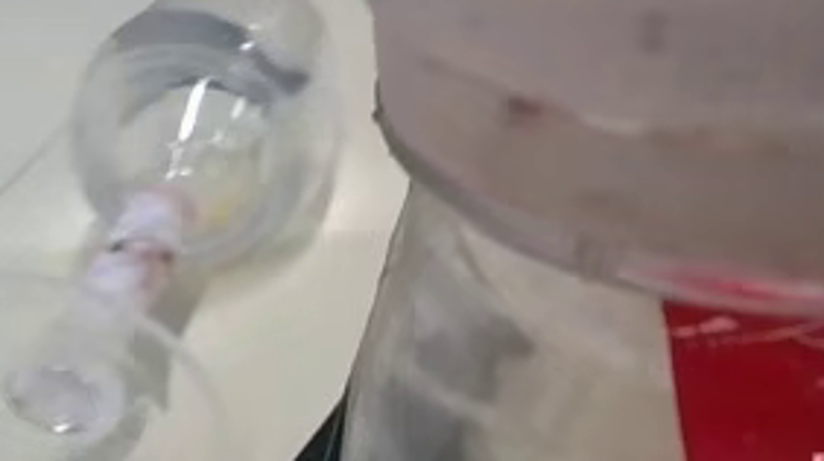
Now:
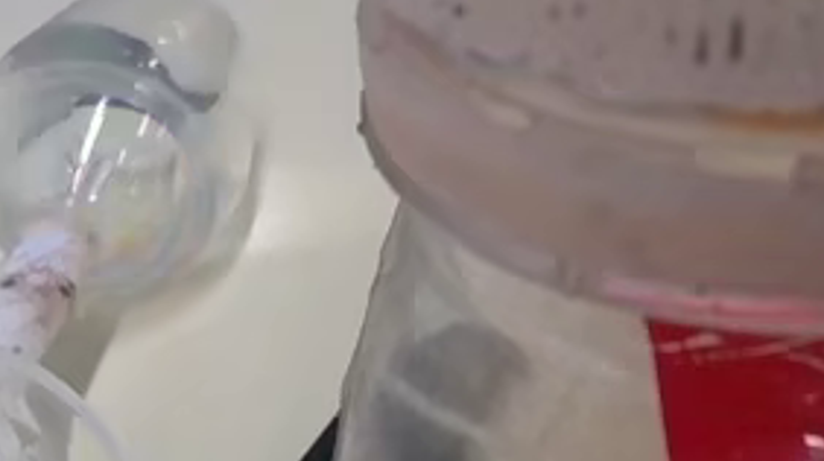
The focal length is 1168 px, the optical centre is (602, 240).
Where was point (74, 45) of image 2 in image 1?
[174, 29]
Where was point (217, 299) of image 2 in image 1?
[300, 273]
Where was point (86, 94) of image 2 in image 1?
[185, 76]
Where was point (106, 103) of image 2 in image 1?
[204, 85]
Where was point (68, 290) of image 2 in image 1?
[168, 257]
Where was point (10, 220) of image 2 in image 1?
[114, 190]
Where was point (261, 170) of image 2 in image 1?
[342, 155]
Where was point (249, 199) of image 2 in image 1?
[330, 182]
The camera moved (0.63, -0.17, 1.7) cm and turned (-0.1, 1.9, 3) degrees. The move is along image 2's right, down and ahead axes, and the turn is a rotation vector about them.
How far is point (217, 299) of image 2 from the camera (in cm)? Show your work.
In image 1: (300, 273)
Lens distortion: small
Without the rotation = (300, 273) rotated by (0.1, -1.9, -3) degrees = (260, 288)
Shift in x = 260 - 217 = 43 px
Pixels from centre = 260 - 602 = -342 px
Depth = (focal length · move right - pixels from centre · move ahead) / shift = (1168 · 0.63 - (-342) · 1.7) / 43 = (735.84 - (-581.4)) / 43 = 1317.24 / 43 = 30.6 cm
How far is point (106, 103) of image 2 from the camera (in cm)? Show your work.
In image 1: (204, 85)
Lens distortion: small
Without the rotation = (204, 85) rotated by (0.1, -1.9, -3) degrees = (152, 103)
Shift in x = 152 - 106 = 46 px
Pixels from centre = 152 - 602 = -450 px
Depth = (focal length · move right - pixels from centre · move ahead) / shift = (1168 · 0.63 - (-450) · 1.7) / 46 = (735.84 - (-765)) / 46 = 1500.84 / 46 = 32.6 cm
